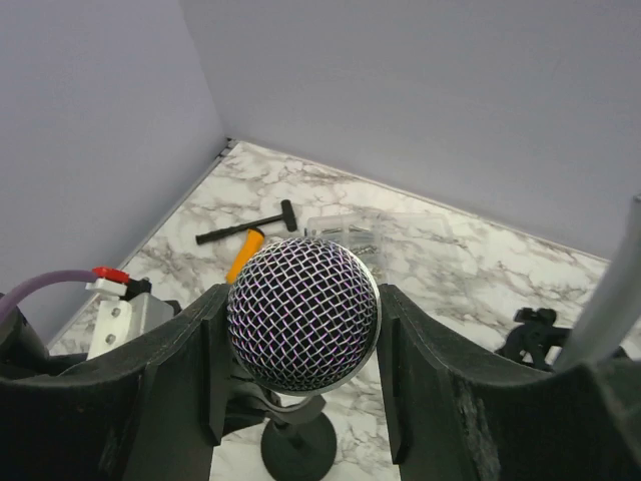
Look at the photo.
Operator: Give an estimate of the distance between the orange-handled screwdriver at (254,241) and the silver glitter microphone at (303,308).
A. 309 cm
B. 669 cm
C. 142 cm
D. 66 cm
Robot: D
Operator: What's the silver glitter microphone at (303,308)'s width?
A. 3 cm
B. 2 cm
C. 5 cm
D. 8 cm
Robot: C
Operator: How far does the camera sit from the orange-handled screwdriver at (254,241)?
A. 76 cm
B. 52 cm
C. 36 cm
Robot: A
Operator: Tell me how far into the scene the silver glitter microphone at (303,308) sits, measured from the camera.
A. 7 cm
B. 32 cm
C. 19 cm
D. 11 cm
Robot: D
